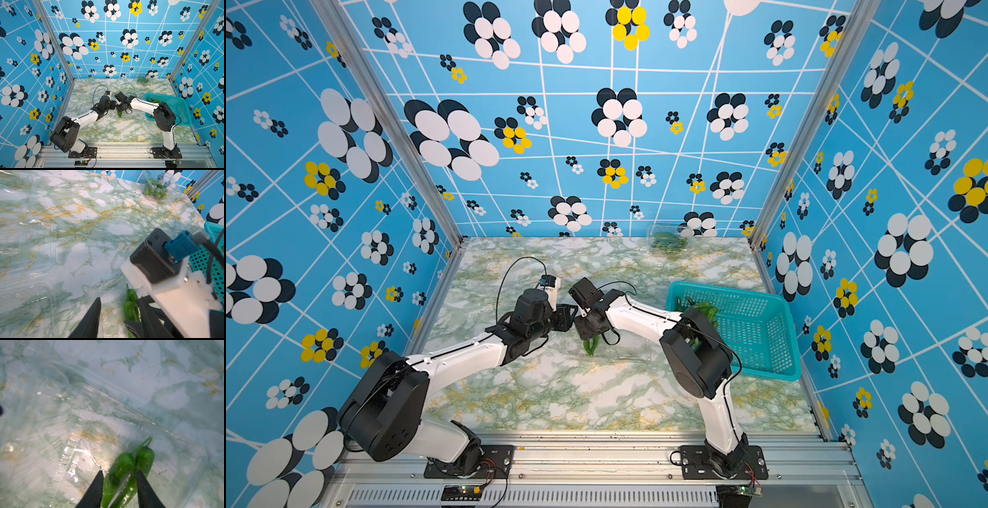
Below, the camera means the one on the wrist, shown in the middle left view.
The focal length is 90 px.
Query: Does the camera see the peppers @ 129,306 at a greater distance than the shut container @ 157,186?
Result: no
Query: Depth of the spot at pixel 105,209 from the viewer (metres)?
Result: 0.294
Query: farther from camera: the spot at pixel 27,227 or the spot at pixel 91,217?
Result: spot at pixel 91,217
